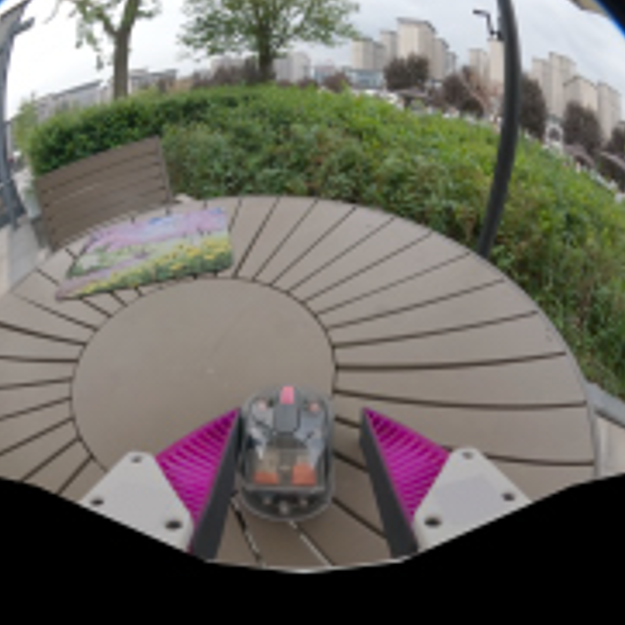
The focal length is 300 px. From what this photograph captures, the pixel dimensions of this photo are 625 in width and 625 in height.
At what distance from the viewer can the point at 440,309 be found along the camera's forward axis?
318 millimetres

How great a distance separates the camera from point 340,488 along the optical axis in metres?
0.176

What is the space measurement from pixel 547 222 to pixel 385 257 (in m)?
1.381

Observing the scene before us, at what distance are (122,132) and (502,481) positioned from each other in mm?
3802

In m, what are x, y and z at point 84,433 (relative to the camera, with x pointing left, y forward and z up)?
(0.186, 0.179, -0.103)

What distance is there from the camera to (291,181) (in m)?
1.941

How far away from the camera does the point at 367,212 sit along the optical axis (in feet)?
1.703

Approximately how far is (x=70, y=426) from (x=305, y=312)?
0.843ft

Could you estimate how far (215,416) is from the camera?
0.213m

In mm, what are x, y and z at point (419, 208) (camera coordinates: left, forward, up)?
(-569, 1461, 541)

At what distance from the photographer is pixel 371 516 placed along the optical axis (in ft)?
0.527

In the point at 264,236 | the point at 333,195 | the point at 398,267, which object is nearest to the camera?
the point at 398,267

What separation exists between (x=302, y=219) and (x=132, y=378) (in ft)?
1.184

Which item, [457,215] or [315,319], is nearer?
[315,319]

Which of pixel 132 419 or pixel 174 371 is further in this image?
pixel 174 371

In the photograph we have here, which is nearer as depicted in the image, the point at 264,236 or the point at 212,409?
the point at 212,409

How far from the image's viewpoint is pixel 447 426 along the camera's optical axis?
21.0 cm

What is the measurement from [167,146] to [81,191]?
1.973m

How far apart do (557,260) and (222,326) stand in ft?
5.502

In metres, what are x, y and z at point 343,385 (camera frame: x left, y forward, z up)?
(-0.026, 0.242, -0.059)

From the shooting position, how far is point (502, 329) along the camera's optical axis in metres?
0.293

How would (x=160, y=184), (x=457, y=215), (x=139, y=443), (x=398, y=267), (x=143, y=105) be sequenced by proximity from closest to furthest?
(x=139, y=443)
(x=398, y=267)
(x=160, y=184)
(x=457, y=215)
(x=143, y=105)

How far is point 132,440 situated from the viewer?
18.6cm
